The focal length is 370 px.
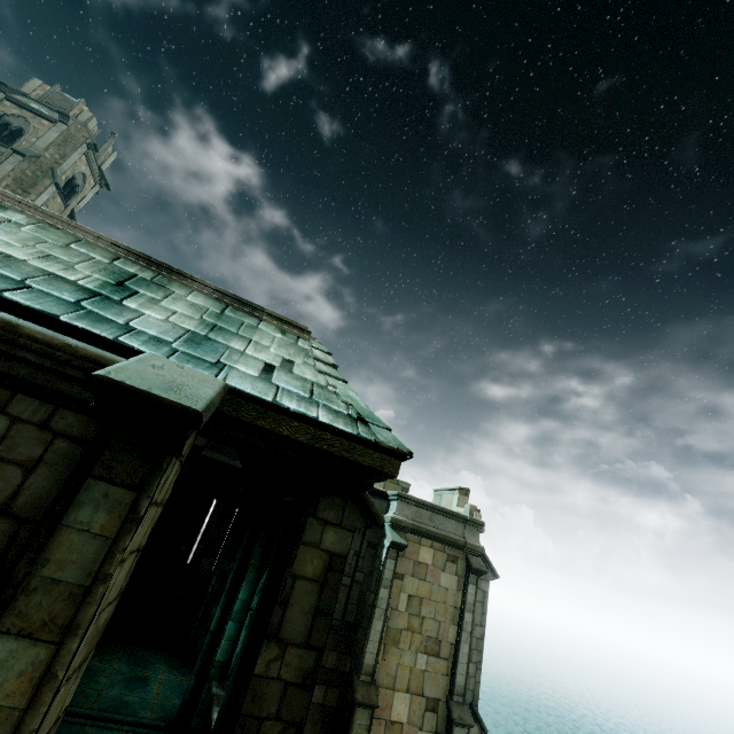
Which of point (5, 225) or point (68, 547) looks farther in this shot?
point (5, 225)

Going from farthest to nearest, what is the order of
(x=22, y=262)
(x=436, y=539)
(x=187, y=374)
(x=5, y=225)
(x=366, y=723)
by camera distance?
(x=436, y=539) > (x=366, y=723) > (x=5, y=225) > (x=22, y=262) > (x=187, y=374)

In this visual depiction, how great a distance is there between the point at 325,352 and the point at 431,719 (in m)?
14.8

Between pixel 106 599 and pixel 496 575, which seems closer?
pixel 106 599

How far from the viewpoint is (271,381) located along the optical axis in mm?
3729

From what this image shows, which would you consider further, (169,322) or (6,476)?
(169,322)

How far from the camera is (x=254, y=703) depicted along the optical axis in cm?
413

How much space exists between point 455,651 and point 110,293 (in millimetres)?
16106

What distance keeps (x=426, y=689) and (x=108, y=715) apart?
10560 mm

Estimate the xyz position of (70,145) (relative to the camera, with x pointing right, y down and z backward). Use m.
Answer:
(-22.72, -17.01, -28.12)

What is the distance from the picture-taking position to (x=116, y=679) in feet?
25.2

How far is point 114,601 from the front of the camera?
109 inches

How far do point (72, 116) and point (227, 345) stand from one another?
126 feet

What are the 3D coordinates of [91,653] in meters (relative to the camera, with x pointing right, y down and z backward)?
(-2.04, 2.12, -2.72)

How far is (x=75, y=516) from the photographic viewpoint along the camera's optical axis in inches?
93.5

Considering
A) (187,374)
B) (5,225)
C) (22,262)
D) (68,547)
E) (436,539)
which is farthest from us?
(436,539)

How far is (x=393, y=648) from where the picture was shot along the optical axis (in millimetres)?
12953

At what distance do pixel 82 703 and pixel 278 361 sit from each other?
771 centimetres

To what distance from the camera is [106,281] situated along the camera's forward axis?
12.7 feet

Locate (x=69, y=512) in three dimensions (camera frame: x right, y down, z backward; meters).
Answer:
(-1.92, 0.94, -2.37)

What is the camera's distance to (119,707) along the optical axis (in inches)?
267

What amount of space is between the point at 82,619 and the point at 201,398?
146 cm

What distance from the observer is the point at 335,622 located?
523 inches
